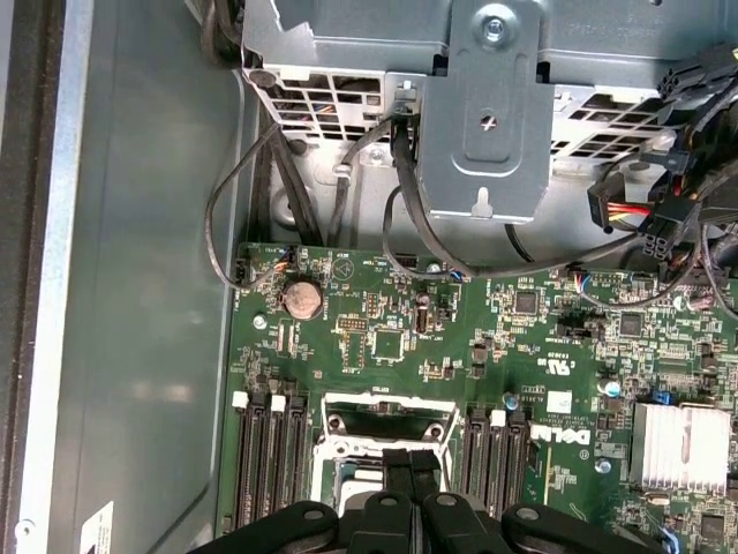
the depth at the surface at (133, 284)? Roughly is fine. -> 16 cm
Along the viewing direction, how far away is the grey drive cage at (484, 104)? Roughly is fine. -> 17 cm
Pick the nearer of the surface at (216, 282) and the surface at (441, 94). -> The surface at (441, 94)
